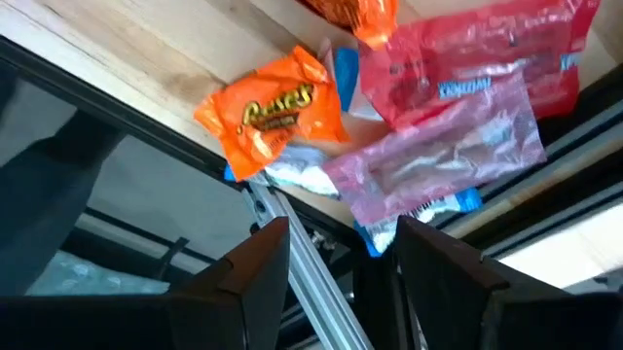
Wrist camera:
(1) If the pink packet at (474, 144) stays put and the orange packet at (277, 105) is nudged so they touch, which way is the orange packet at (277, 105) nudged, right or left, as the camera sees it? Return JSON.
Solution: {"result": "right"}
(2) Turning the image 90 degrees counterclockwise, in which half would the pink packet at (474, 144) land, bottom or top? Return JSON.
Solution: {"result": "top"}
